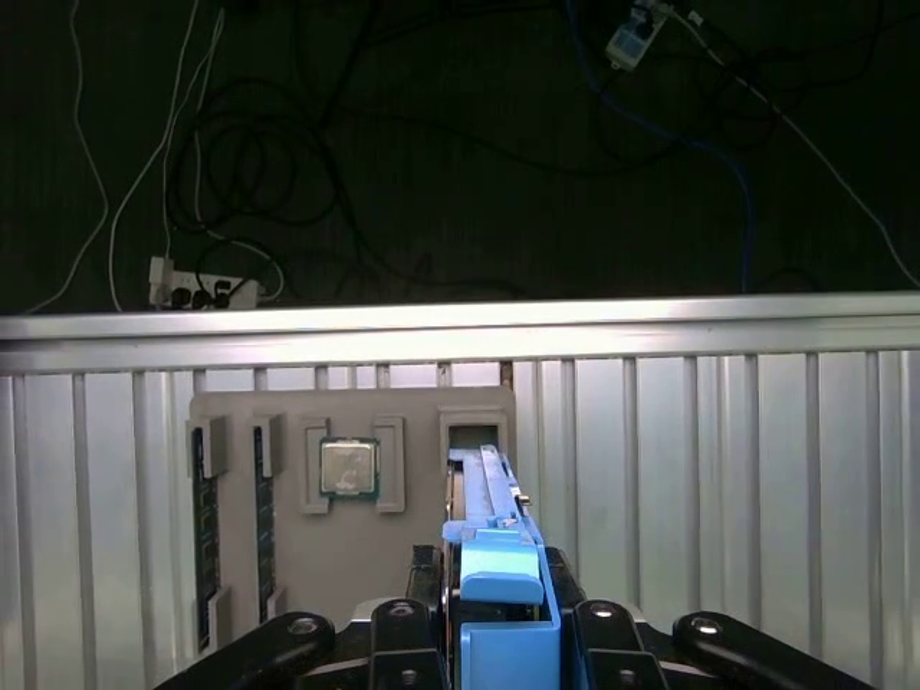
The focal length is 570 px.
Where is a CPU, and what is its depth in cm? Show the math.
Pixel: (348, 466)
Edge pixels: (349, 437), (349, 498)
Size in the image = 498 - 437 = 61 px
Actual size ≈ 3.7 cm
Distance = focal length · actual size / size in the image = 570 · 3.7 / 61 = 34.6 cm
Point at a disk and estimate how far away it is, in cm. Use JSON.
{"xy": [488, 496], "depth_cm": 18.4}
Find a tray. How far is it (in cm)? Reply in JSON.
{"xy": [419, 417], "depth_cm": 35.5}
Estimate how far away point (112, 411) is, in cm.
36.4
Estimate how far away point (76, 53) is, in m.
1.191
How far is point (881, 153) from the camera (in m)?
1.194
